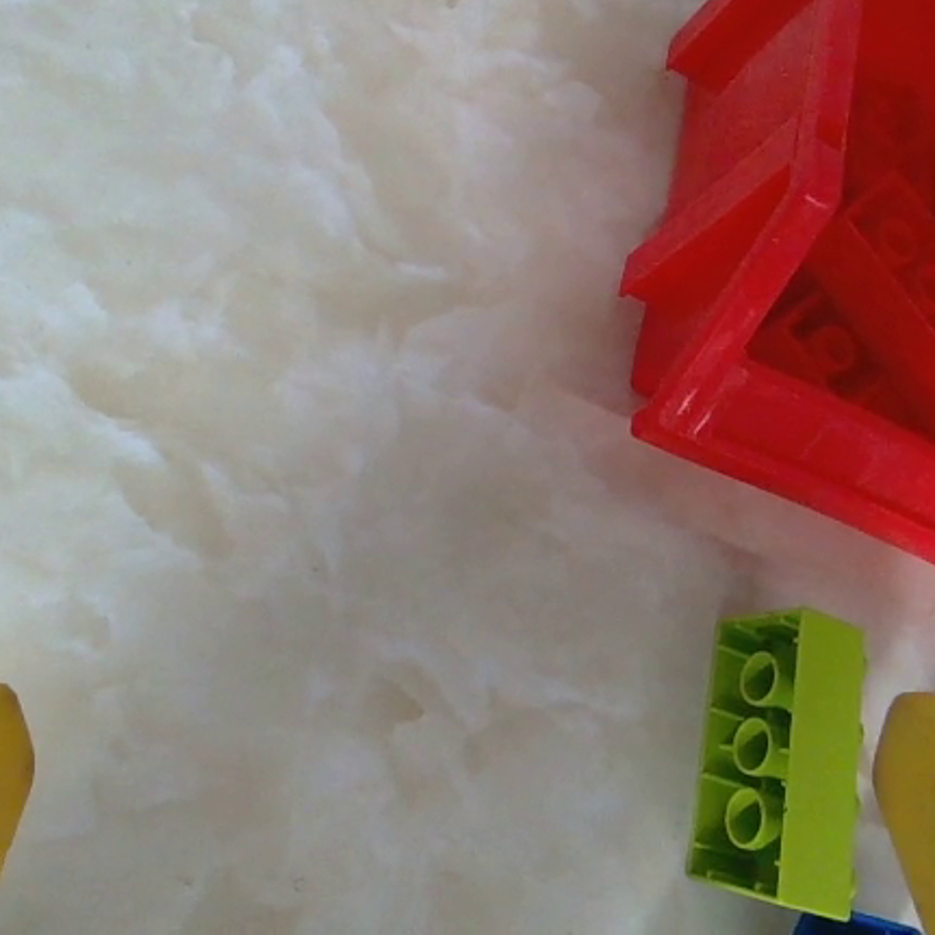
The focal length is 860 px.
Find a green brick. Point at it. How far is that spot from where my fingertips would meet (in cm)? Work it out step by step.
Where the fingertips would meet: at (453, 732), depth: about 9.4 cm
Green brick: at (779, 749), depth: about 19.4 cm
Forward = object depth - fingertip depth = 19.4 - 9.4 = 10.0 cm
Right of the fingertips: about 7.6 cm
Down from the fingertips: about 4.1 cm
Distance = sqrt(forward^2 + right^2 + down^2) = sqrt(10.0^2 + 7.6^2 + 4.1^2) = 13.2 cm
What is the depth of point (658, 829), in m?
0.20
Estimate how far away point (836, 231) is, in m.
0.23
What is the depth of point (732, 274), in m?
0.20
